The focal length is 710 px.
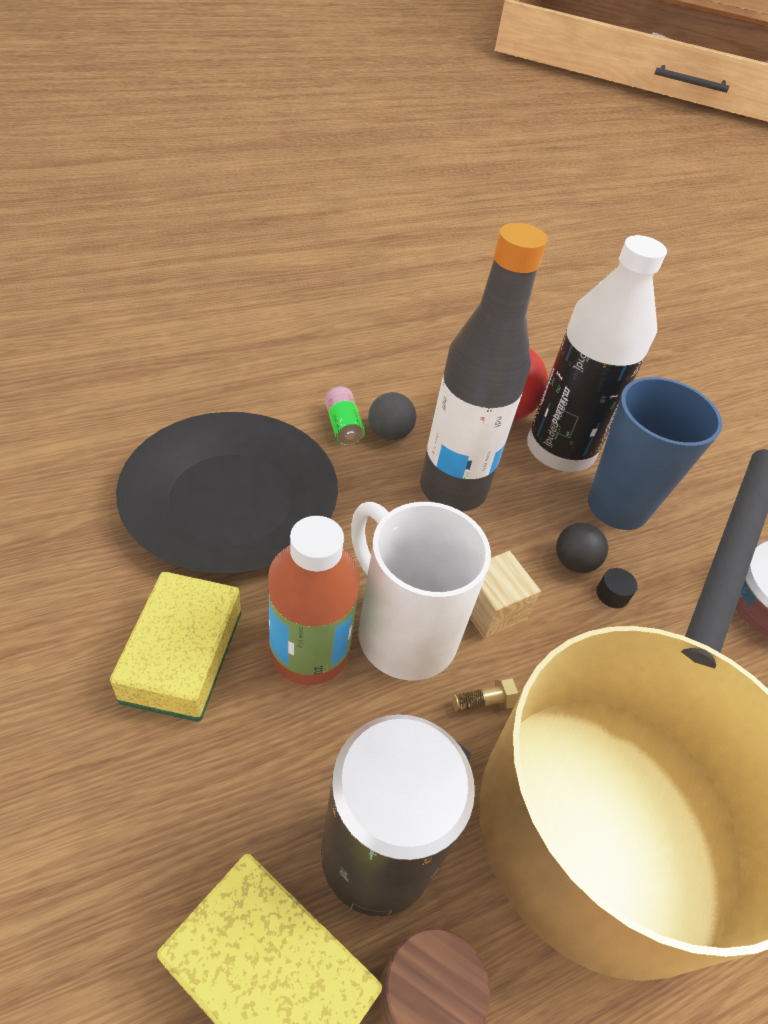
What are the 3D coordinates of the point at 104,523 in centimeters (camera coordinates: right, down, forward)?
(-21.5, 0.9, 55.0)

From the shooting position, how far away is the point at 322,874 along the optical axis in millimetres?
408

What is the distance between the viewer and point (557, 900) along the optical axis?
35.6 cm

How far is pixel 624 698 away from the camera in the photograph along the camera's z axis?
0.484m

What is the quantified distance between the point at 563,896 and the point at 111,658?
1.028 feet

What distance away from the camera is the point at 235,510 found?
1.864 ft

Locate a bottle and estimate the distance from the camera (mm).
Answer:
(312,603), 413 mm

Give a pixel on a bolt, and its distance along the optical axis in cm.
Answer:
(488,696), 47.6 cm

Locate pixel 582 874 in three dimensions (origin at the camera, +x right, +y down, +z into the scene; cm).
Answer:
(11.7, 21.3, 42.0)

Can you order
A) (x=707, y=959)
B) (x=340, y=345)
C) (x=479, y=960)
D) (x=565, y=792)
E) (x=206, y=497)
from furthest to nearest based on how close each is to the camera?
1. (x=340, y=345)
2. (x=206, y=497)
3. (x=565, y=792)
4. (x=479, y=960)
5. (x=707, y=959)

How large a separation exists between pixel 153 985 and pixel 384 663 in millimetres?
219

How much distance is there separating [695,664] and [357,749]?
0.227 m

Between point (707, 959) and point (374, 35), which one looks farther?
point (374, 35)

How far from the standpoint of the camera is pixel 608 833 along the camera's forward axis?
1.435 feet

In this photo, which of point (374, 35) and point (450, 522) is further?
point (374, 35)

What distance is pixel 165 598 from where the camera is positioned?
0.475 meters

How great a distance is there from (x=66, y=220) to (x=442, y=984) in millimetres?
836

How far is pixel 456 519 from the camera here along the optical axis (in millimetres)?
462

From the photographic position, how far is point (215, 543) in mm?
545
